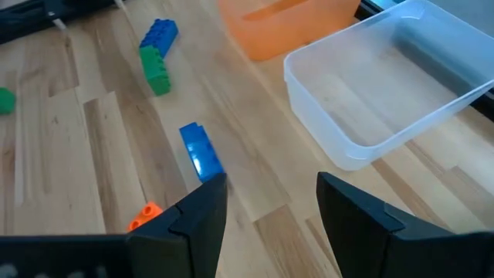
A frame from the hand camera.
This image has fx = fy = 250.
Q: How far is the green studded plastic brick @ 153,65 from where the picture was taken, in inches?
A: 12.4
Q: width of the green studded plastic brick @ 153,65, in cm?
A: 2.6
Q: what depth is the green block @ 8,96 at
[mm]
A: 338
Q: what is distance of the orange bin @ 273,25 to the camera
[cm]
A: 30.0
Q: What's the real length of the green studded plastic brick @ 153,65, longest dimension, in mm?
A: 69
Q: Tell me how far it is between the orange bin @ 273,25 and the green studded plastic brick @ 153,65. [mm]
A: 158
